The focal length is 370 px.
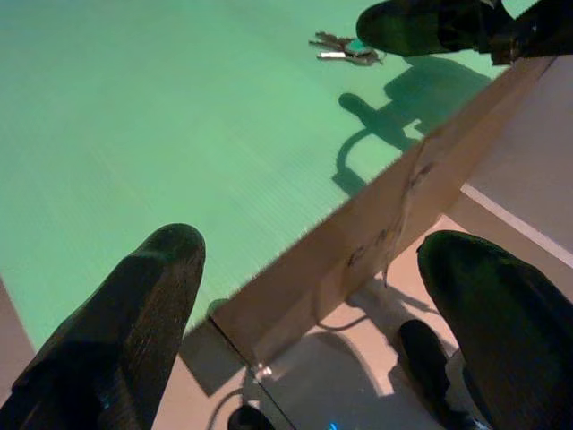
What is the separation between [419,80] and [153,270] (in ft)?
0.856

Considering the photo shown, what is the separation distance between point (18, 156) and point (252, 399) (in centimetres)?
55.8

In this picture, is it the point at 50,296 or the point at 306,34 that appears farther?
the point at 306,34

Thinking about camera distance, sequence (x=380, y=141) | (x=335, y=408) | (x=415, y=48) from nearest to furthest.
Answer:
(x=415, y=48), (x=380, y=141), (x=335, y=408)

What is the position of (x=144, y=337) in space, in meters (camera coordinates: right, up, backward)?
(-0.026, -0.021, -0.065)

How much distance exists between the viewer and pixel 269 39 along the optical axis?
0.301 m

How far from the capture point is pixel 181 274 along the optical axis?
0.084m

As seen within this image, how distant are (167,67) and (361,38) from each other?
16.1 centimetres

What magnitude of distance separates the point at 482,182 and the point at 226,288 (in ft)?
2.059

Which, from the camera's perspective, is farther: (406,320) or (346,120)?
(406,320)

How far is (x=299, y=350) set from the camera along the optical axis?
0.684 meters

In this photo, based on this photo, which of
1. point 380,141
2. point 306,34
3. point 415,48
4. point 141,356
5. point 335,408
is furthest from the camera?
point 335,408

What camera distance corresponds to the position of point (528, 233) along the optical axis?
25.84 inches

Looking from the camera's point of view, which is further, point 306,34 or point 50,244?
point 306,34

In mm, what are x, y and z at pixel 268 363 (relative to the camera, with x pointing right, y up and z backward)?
(-35, -269, -672)

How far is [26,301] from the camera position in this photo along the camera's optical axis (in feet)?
0.662

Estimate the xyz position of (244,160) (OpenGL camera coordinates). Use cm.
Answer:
(-2.8, 3.8, -24.3)

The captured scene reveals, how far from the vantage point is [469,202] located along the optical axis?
706 millimetres

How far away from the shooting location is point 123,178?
238 mm

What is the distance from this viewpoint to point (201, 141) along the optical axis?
0.251m

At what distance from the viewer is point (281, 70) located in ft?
0.928

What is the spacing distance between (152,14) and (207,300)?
27.3 centimetres

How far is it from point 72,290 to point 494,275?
0.211 metres
